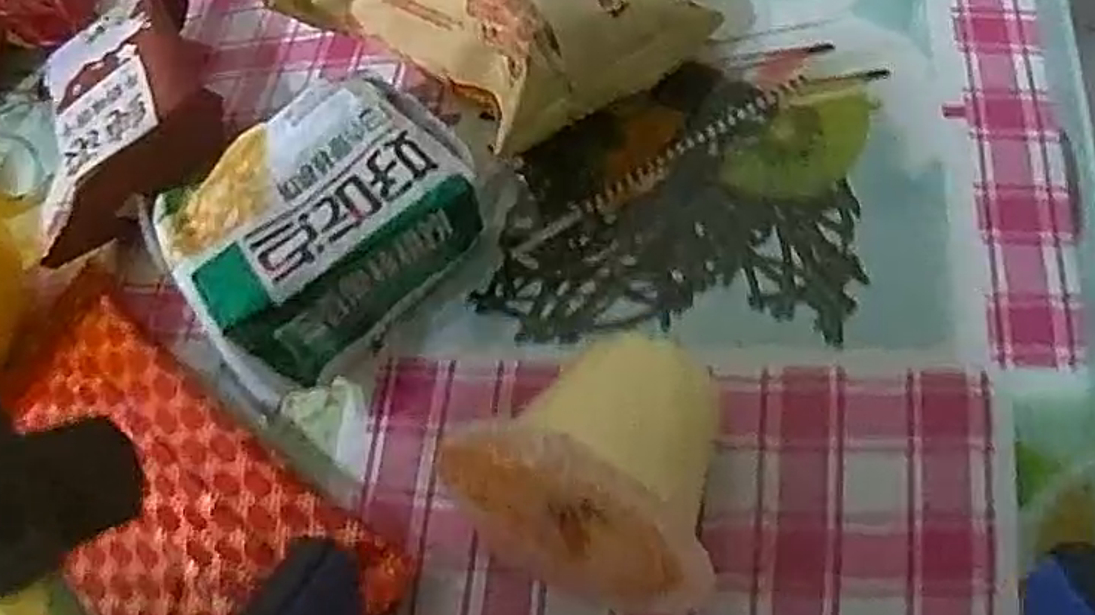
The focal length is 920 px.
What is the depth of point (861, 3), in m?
0.211
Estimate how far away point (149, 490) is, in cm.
16.1
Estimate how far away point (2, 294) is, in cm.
16.8
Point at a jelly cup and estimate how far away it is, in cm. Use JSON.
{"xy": [592, 480], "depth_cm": 12.8}
